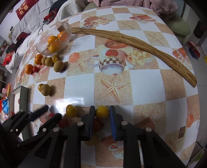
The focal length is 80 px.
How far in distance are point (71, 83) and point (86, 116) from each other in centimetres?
8.6

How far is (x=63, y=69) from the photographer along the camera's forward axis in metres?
0.173

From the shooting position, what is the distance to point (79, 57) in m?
0.174

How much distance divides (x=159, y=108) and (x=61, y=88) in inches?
7.82

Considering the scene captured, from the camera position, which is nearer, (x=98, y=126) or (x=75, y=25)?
(x=98, y=126)

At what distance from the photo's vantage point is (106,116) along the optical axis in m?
0.112

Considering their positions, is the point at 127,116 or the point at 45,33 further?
the point at 45,33

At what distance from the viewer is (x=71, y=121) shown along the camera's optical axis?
0.132 meters

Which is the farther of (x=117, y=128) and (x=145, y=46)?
(x=145, y=46)

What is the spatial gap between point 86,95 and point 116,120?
7.7 centimetres

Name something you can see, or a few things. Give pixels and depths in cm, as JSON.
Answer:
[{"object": "yellow cherry tomato", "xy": [102, 112], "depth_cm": 11.0}, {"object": "table", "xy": [143, 82], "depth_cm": 13.1}]

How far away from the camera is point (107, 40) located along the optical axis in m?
0.174

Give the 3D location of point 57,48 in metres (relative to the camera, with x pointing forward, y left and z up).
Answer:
(0.172, 0.120, 0.095)

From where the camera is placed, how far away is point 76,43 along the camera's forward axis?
0.194 metres

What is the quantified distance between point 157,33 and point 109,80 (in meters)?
0.204

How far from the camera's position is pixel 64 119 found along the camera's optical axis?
0.436 ft

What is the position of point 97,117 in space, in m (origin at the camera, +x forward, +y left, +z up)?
(0.113, 0.009, -0.051)

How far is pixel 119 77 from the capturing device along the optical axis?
0.464ft
